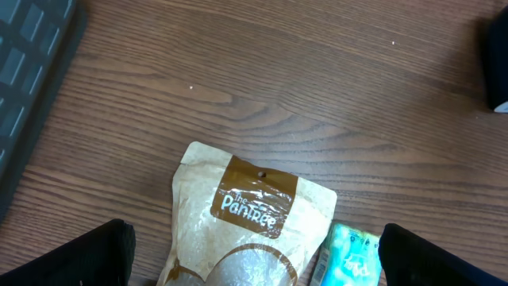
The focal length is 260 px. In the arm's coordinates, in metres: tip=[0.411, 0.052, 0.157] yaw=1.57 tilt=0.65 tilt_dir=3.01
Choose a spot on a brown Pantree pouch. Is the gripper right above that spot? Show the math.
Brown Pantree pouch: pixel (252, 214)
Spot straight below the gripper: (237, 209)
Error right in the image ≈ 0.013 m
Error up in the image ≈ -0.004 m
Image right, in the arm's axes = (cos(yaw), sin(yaw)) = (cos(1.57), sin(1.57)) = (0.001, 1.000)
Image up, in the arm's axes = (-sin(yaw), cos(yaw)) = (-1.000, 0.001)
Move = error right · image right + error up · image up = 0.013 · (0.001, 1.000) + (-0.004) · (-1.000, 0.001) = (0.004, 0.013) m
Target = tip + move = (0.411, 0.052) + (0.004, 0.013) = (0.415, 0.065) m
Distance to move = √(0.004² + 0.013²) = 0.014 m
Lined up (within 0.02 m)? 0.014 < 0.02, so yes
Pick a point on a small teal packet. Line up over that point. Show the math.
Small teal packet: pixel (348, 266)
Spot straight below the gripper: (237, 209)
Error right in the image ≈ 0.099 m
Error up in the image ≈ -0.049 m
Image right, in the arm's axes = (cos(yaw), sin(yaw)) = (cos(1.57), sin(1.57)) = (0.001, 1.000)
Image up, in the arm's axes = (-sin(yaw), cos(yaw)) = (-1.000, 0.001)
Move = error right · image right + error up · image up = 0.099 · (0.001, 1.000) + (-0.049) · (-1.000, 0.001) = (0.049, 0.099) m
Target = tip + move = (0.411, 0.052) + (0.049, 0.099) = (0.460, 0.151) m
Distance to move = √(0.049² + 0.099²) = 0.110 m
Lined up already (within 0.02 m)? 0.110 ≥ 0.02, so no
